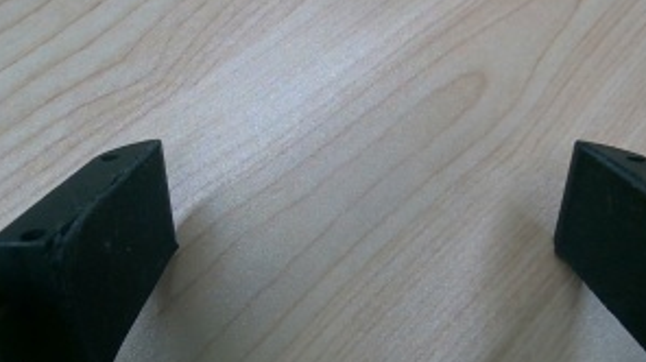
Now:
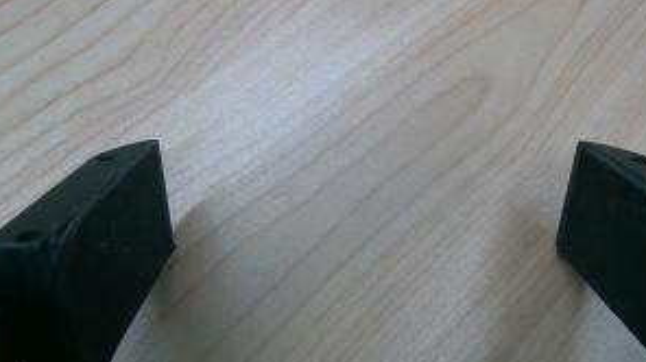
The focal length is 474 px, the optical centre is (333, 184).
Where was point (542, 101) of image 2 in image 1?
[539, 97]
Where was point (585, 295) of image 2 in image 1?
[582, 290]
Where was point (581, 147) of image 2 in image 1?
[579, 146]
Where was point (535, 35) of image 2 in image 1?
[532, 32]
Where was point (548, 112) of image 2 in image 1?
[546, 107]
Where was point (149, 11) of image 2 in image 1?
[149, 9]
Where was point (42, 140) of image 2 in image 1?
[42, 136]
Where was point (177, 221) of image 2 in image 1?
[178, 216]
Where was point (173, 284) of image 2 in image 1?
[173, 278]
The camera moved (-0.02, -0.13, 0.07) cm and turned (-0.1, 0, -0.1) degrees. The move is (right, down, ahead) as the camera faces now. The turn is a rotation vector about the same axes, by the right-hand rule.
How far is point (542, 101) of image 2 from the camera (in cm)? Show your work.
Same point in image 1: (539, 97)
Lens distortion: small
Corrected for the turn = (539, 97) rotated by (0.1, 0, 0.1) degrees = (539, 97)
Parallax in y = 97 − 101 = -4 px, too small to triangulate
Estimated depth ≈ 11.3 cm
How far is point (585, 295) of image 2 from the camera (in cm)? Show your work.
Same point in image 1: (582, 290)
Lens distortion: small
Corrected for the turn = (582, 290) rotated by (0.1, 0, 0.1) degrees = (582, 290)
Parallax in y = 290 − 295 = -5 px, too small to triangulate
Estimated depth ≈ 9.5 cm
